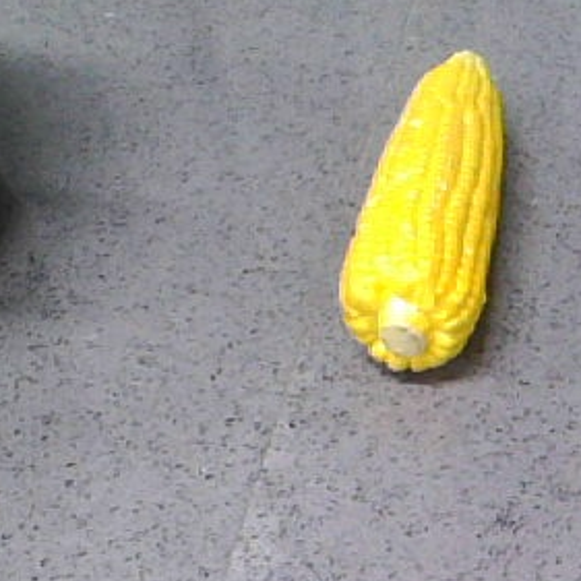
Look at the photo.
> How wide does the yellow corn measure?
I'd put it at 49 mm.
